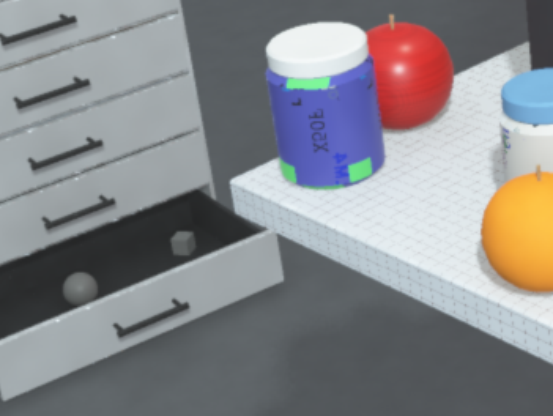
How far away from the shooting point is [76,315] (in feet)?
8.172

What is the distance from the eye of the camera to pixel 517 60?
1.292 meters

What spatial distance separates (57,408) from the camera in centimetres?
245.0

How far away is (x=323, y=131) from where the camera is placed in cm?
110.6

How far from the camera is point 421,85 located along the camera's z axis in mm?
1161

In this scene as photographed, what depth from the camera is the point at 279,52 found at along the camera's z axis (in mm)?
1105

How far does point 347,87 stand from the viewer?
1.096 metres
